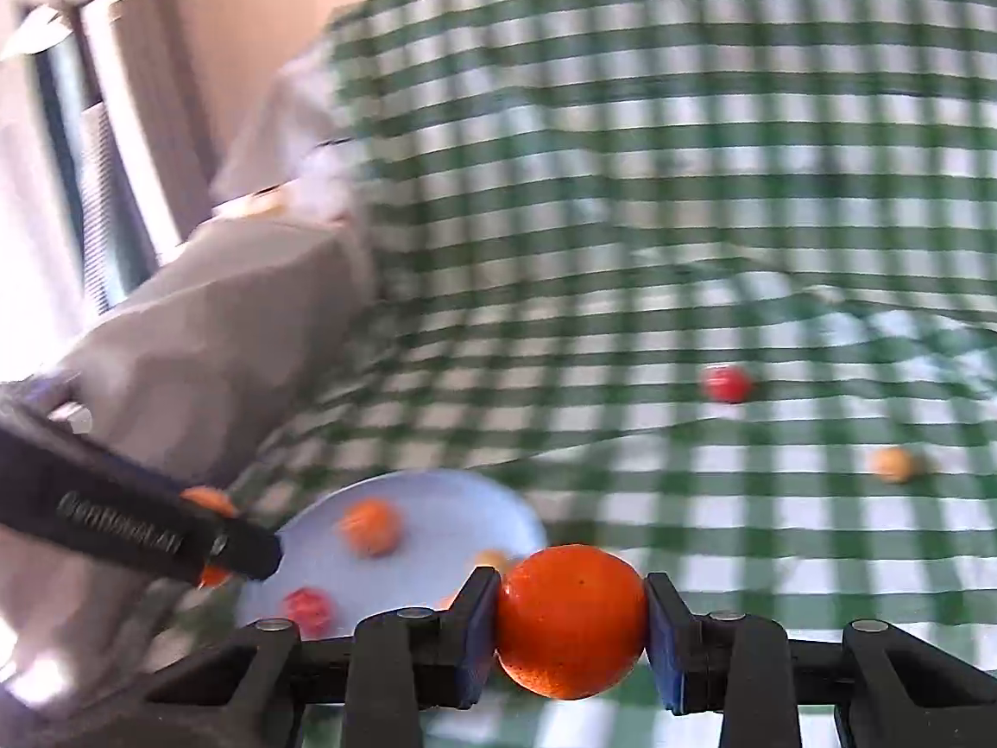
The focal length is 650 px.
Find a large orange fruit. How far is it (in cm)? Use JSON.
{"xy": [571, 609], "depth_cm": 11.7}
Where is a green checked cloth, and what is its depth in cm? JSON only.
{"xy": [949, 184], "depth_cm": 58.2}
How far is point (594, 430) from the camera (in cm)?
53.0
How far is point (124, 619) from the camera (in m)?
0.365
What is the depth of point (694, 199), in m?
0.664
